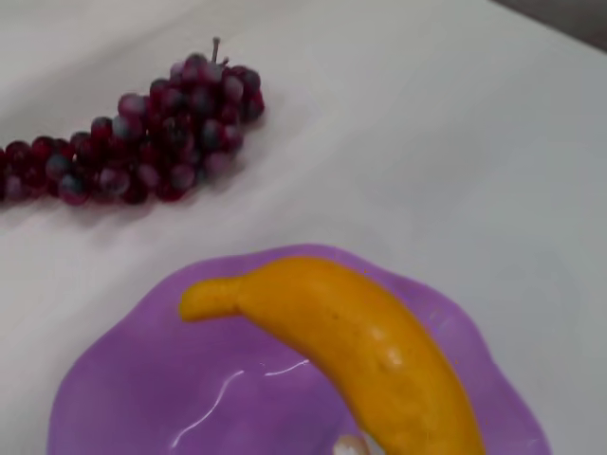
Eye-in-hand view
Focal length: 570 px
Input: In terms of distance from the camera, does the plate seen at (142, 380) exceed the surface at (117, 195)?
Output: no
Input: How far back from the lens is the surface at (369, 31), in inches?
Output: Close to 20.3 inches.
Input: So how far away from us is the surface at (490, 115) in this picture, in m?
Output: I'd estimate 0.446 metres.
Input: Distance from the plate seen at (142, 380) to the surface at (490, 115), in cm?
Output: 31.7 centimetres or so.
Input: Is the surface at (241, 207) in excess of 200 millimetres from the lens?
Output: yes
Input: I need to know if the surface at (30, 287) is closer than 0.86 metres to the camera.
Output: yes
